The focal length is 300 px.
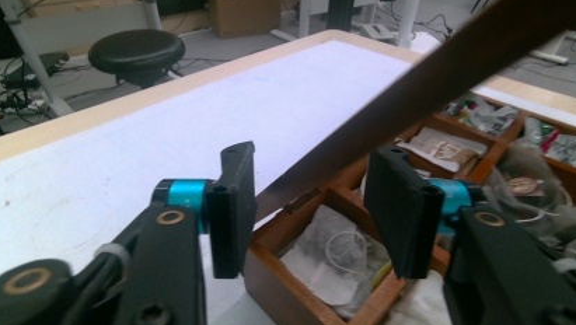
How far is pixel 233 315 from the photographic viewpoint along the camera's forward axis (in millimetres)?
171

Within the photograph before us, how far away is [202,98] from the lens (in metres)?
0.364

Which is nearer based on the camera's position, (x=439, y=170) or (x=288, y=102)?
(x=439, y=170)

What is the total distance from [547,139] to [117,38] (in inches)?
48.48

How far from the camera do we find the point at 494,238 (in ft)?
0.208

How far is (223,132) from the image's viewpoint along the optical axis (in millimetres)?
311

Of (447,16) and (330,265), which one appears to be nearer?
(330,265)

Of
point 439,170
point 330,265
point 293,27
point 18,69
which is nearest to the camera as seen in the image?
point 330,265

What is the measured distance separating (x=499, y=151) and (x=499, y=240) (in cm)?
18.2

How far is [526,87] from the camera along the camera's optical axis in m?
0.437

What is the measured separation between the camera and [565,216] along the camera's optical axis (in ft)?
0.561

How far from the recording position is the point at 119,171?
261 mm

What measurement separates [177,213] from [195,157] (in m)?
0.214

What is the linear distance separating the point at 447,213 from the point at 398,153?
0.090 ft

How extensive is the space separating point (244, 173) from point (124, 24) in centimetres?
181.8

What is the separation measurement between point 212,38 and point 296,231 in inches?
98.13

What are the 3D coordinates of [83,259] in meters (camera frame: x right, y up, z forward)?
(-0.134, -0.064, 0.195)

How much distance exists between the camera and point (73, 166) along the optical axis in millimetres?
265

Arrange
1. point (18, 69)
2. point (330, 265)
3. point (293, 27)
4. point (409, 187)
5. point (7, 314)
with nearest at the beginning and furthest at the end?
1. point (7, 314)
2. point (409, 187)
3. point (330, 265)
4. point (18, 69)
5. point (293, 27)

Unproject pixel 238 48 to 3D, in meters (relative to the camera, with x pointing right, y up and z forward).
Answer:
(-0.359, 0.835, 2.208)

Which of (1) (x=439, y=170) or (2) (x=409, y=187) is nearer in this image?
(2) (x=409, y=187)

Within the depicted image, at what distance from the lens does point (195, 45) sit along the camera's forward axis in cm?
223.0

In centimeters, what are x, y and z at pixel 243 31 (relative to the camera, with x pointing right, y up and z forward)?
(-35.7, 104.1, 239.7)
